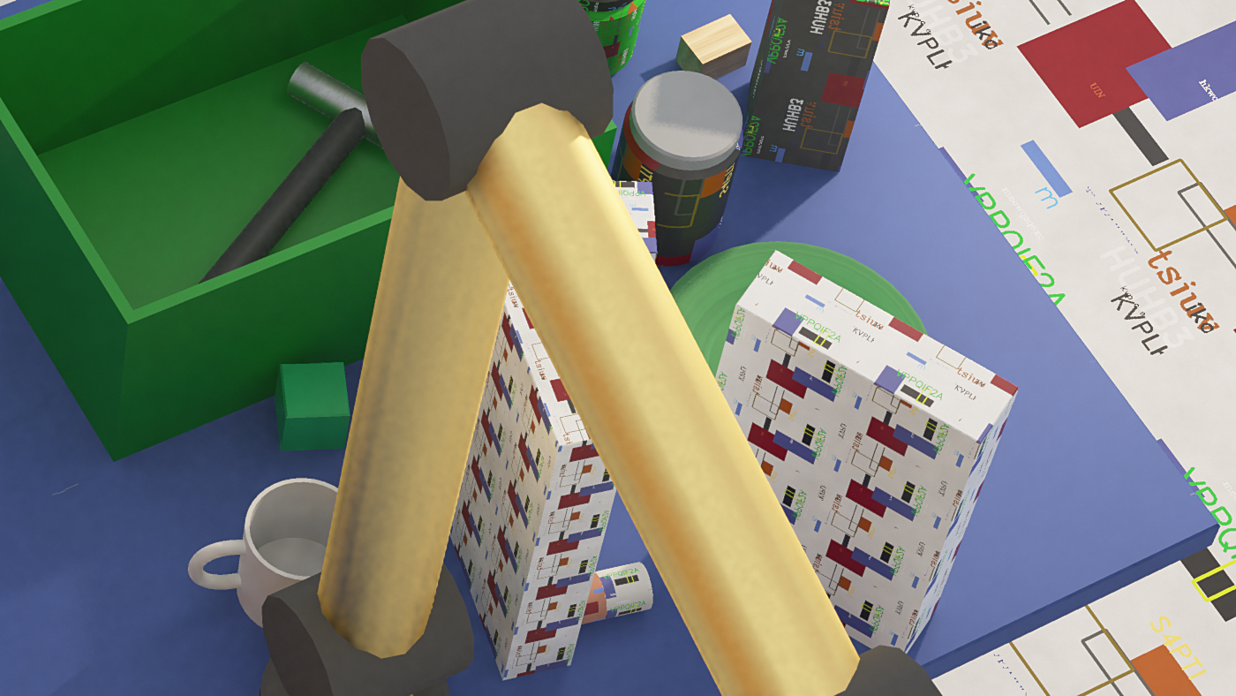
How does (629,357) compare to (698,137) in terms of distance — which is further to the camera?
(698,137)

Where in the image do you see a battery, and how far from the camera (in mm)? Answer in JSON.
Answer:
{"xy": [618, 593], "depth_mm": 3382}

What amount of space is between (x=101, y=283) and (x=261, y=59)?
1.195ft

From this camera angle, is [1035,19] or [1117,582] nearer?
[1117,582]

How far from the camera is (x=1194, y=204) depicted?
451.4 cm

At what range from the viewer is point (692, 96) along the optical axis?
349.8 cm

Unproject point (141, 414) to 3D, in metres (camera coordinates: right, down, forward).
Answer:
(-0.325, 0.045, 3.388)

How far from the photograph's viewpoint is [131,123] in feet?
11.738

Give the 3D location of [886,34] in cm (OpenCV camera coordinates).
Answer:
(24.7, -28.9, 457.5)

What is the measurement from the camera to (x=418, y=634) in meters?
3.196

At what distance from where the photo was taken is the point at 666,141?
3473 mm

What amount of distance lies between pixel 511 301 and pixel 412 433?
0.237 meters

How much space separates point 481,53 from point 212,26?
884mm

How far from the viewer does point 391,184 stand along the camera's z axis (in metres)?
3.580

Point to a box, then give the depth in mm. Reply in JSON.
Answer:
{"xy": [862, 442], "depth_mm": 3253}

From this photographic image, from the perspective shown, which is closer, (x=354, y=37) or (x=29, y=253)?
(x=29, y=253)

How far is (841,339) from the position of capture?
3214mm

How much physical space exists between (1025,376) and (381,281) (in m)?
0.805

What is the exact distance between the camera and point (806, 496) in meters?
3.331
